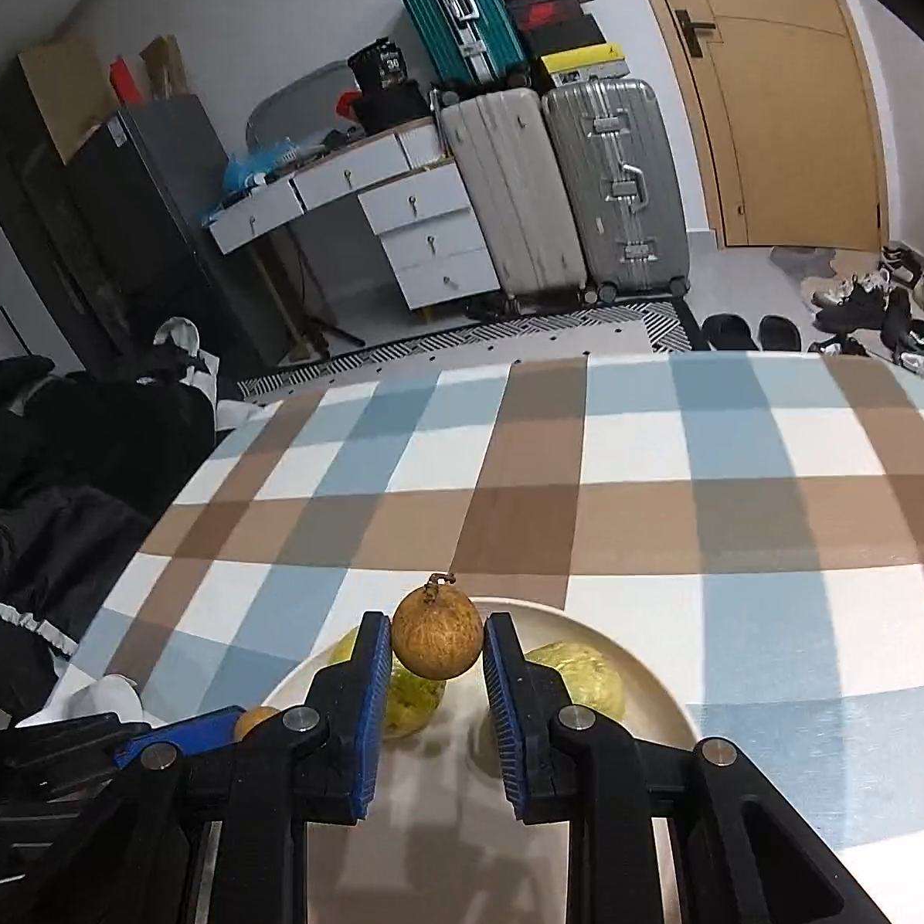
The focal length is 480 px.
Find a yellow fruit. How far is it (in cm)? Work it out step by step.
Location: (436, 623)
Edge pixels: (408, 595), (468, 669)
Apparent size = √((468 − 408)² + (669 − 595)²) = 95 px
Actual size ≈ 2.5 cm
Depth = focal length × actual size ÷ apparent size = 480 × 2.5 ÷ 95 = 12.6 cm
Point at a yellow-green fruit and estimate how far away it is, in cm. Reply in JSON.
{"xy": [590, 679], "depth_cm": 13.9}
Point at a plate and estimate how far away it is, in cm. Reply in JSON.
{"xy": [440, 888], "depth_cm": 13.8}
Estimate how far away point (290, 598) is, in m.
0.280
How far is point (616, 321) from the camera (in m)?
1.295
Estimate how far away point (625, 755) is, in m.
0.067
